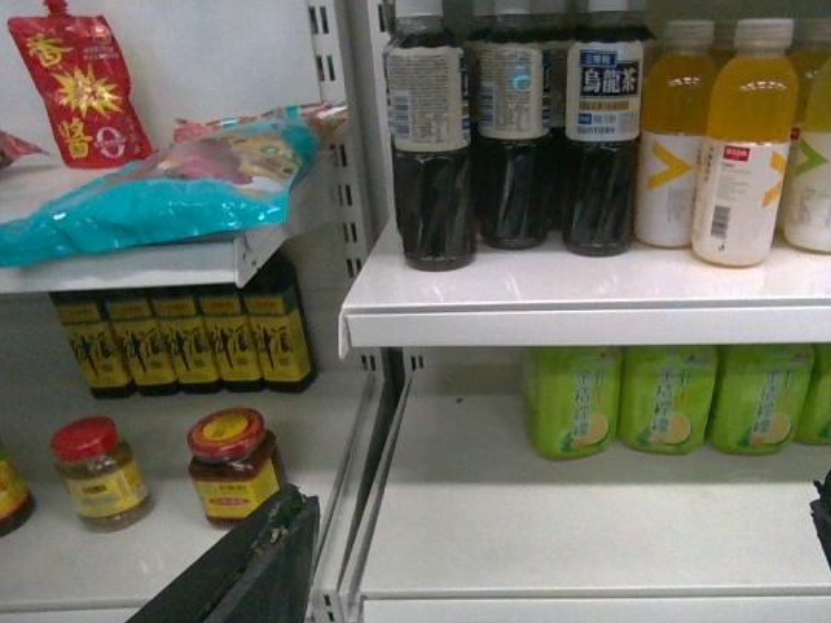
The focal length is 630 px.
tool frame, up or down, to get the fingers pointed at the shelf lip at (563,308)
Down.
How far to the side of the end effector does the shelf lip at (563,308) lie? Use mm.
Right 40 mm.
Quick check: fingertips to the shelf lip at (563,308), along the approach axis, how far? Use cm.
35.6 cm.
